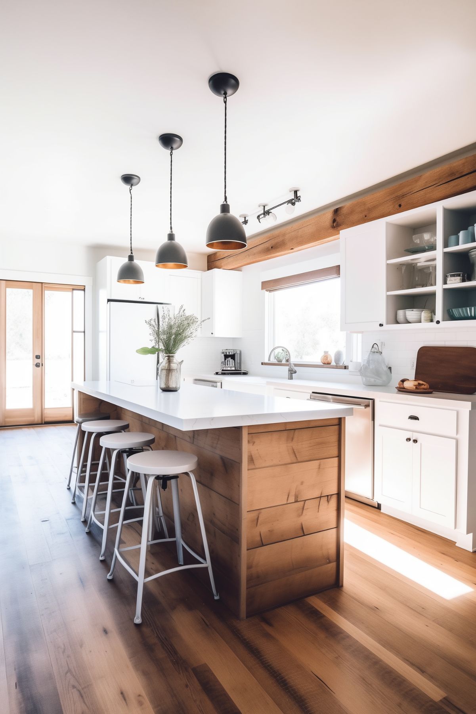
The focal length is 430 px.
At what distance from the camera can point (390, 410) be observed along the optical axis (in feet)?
10.6

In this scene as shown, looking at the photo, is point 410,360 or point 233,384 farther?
point 233,384

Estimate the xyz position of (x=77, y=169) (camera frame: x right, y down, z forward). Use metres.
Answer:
(-1.35, -1.57, 3.65)

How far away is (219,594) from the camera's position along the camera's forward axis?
2.15 m

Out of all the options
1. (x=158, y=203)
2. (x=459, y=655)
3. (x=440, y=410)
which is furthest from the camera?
(x=158, y=203)

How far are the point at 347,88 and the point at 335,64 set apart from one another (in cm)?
24

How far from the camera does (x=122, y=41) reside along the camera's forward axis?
211 cm

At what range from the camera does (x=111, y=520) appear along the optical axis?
125 inches

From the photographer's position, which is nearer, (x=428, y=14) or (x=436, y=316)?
(x=428, y=14)

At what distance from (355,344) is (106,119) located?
2988mm

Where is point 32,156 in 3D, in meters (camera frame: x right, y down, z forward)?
(-1.61, -1.57, 3.41)

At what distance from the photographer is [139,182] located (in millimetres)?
3941

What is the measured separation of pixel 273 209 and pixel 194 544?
336 cm

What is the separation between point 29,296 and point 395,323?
516cm

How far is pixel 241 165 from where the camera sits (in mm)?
3531

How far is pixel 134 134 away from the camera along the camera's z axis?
3.04 metres

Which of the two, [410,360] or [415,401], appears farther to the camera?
[410,360]

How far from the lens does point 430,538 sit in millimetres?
2926

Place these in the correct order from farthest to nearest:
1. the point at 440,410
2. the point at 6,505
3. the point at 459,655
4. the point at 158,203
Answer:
the point at 158,203 → the point at 6,505 → the point at 440,410 → the point at 459,655

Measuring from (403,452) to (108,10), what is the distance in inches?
121

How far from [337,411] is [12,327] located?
563 centimetres

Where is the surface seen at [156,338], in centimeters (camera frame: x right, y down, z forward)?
(-62, -14, 328)

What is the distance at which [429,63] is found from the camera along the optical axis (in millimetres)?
2250
